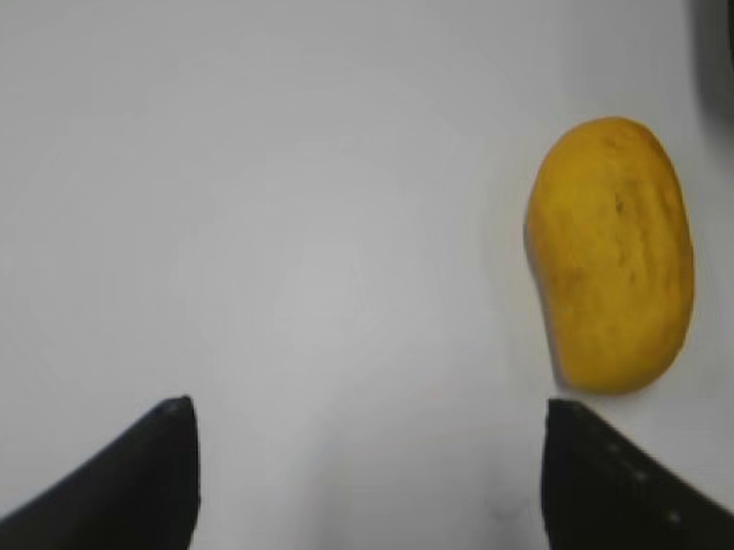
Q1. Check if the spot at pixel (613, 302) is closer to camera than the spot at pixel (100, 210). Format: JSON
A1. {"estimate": true}

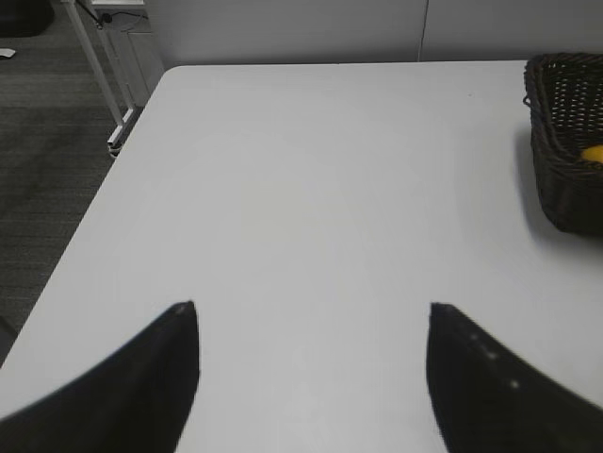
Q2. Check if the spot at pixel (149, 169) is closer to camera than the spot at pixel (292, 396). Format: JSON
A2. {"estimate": false}

